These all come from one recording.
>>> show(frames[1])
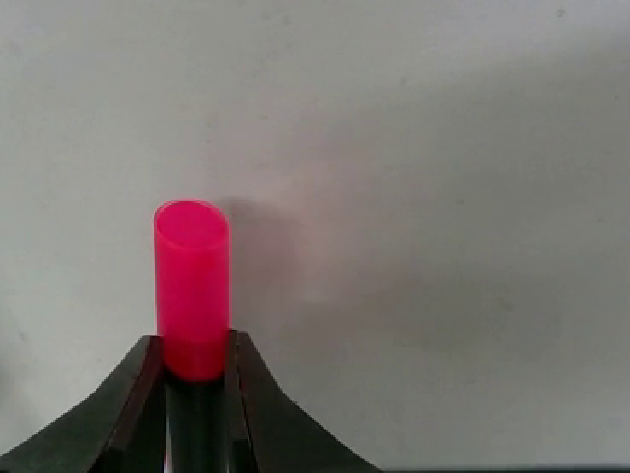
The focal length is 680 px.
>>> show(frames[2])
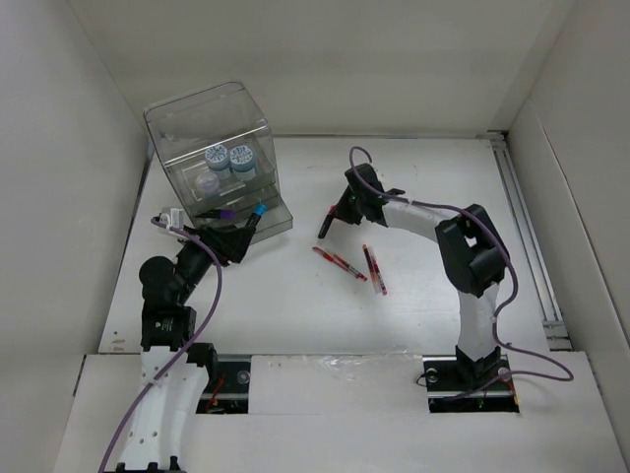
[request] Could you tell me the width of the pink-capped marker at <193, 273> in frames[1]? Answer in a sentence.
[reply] The real-world width of the pink-capped marker at <193, 273> in frames[1] is close to 0.6 inches.
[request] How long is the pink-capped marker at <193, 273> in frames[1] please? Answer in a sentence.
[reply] The overall length of the pink-capped marker at <193, 273> in frames[1] works out to 1.5 inches.
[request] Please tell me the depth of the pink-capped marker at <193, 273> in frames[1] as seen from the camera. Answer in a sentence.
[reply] Along the camera's viewing axis, the pink-capped marker at <193, 273> in frames[1] is 5.3 inches out.
